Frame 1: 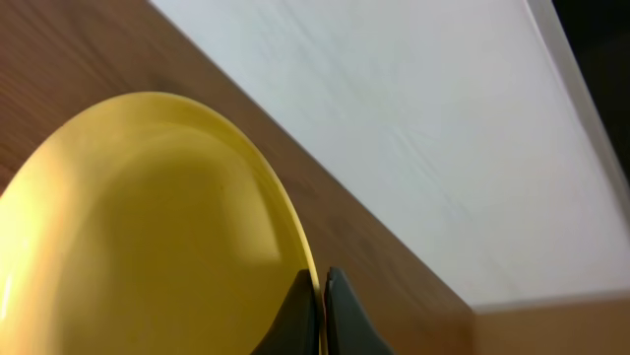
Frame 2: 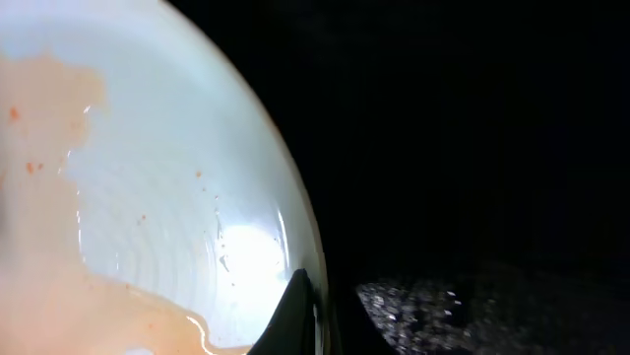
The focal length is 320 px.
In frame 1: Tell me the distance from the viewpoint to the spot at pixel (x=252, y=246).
Approx. 11.6 cm
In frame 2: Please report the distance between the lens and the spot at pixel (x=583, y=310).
Approx. 8.9 cm
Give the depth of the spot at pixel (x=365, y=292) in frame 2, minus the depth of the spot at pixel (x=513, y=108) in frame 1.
-33.5 cm
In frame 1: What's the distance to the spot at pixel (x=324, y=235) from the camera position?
Approx. 50.7 cm
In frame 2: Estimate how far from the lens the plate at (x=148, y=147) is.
Approx. 9.9 cm
